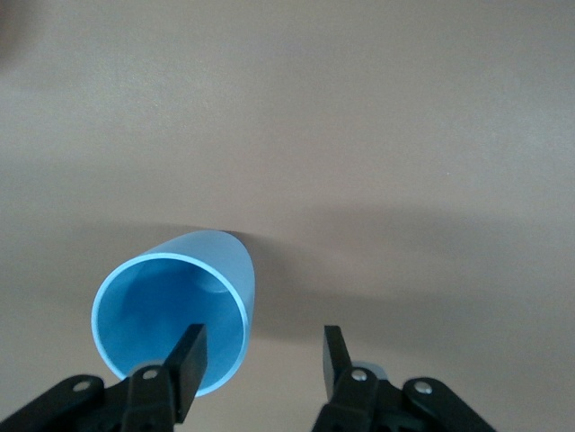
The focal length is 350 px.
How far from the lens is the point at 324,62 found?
24.5 cm

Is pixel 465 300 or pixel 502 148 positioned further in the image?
pixel 465 300

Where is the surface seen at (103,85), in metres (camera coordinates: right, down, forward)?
(-0.135, -0.095, 0.250)

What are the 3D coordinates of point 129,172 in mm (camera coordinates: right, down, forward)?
(-121, -34, 262)

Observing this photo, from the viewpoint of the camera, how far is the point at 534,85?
0.805 ft

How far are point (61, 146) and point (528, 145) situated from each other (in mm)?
347

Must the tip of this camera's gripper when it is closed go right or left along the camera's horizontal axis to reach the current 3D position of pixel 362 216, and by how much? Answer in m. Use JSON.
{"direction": "right", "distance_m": 0.066}

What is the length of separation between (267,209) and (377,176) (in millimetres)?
86

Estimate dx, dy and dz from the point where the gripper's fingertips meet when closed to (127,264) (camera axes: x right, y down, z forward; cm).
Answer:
(-6.8, -3.7, 0.4)

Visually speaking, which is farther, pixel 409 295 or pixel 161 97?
pixel 409 295

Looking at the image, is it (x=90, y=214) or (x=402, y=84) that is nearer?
(x=402, y=84)

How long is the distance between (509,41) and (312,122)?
0.485 feet

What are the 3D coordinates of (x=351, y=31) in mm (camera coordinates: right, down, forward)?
(43, -129, 240)

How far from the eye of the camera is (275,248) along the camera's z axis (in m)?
0.271

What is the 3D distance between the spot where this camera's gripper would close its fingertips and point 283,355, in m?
0.137

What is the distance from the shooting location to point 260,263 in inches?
10.79

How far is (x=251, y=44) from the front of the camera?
0.797ft

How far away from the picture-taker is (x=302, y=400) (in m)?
0.297

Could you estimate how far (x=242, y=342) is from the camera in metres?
0.182

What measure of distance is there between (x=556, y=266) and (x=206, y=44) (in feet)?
1.031

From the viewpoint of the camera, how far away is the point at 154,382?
0.110 m

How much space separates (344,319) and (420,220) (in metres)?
0.099

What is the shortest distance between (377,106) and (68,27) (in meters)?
0.226

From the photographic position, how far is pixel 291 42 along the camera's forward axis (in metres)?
0.242

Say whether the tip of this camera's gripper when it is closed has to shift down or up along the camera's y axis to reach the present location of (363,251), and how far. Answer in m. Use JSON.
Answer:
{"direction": "up", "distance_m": 0.033}
